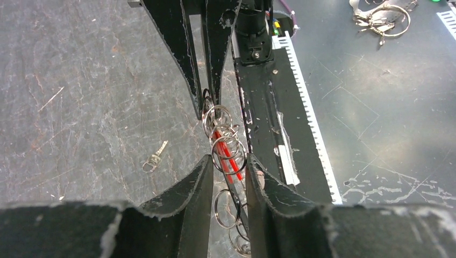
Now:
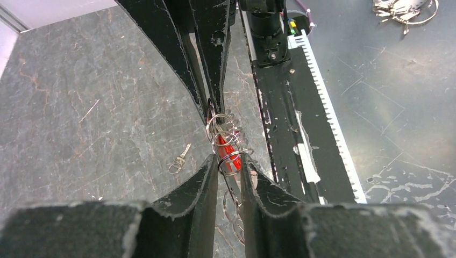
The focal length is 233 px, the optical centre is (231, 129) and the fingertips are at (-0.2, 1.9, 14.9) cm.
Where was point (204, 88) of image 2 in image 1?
[199, 78]
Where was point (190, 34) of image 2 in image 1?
[190, 15]
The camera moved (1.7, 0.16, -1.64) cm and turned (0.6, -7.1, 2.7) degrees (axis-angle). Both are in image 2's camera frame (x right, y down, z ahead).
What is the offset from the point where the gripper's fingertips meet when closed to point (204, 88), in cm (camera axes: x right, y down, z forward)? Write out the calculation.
Same point in image 1: (199, 78)
Lens distortion: small
With the camera's turn undone = (199, 78) rotated by (-0.6, 7.1, -2.7) degrees = (226, 82)
Parallax in x = 226 - 204 = 22 px
Pixels from centre = 226 - 231 = -5 px
Depth = (focal length × move right - pixels from centre × move ahead) / parallax = (233 × 1.7 - (-5) × (-1.64)) / 22 = (396.1 - 8.2) / 22 = 387.9 / 22 = 17.6 cm
Right of the camera = (x - centre x) × depth / focal length = (204 - 231) × 17.6 / 233 = -2.0 cm
Down from the camera = (y - centre y) × depth / focal length = (88 - 129) × 17.6 / 233 = -3.1 cm
Offset = (right, down, depth) - fingertips = (-2.0, -3.1, 17.6) - (-0.2, 1.9, 14.9) = (-1.8, -5.0, 2.7) cm
Between the fingers? no
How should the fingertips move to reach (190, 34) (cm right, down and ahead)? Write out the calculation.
Same point in image 1: (190, 15)
Lens distortion: small
With the camera's turn undone = (190, 15) rotated by (-0.6, 7.1, -2.7) degrees = (214, 21)
Parallax in x = 214 - 190 = 24 px
Pixels from centre = 214 - 231 = -17 px
Depth = (focal length × move right - pixels from centre × move ahead) / parallax = (233 × 1.7 - (-17) × (-1.64)) / 24 = (396.1 - 27.88) / 24 = 368.22 / 24 = 15.3 cm
Right of the camera = (x - centre x) × depth / focal length = (190 - 231) × 15.3 / 233 = -2.7 cm
Down from the camera = (y - centre y) × depth / focal length = (34 - 129) × 15.3 / 233 = -6.2 cm
Offset = (right, down, depth) - fingertips = (-2.7, -6.2, 15.3) - (-0.2, 1.9, 14.9) = (-2.5, -8.1, 0.4) cm
Between the fingers? no
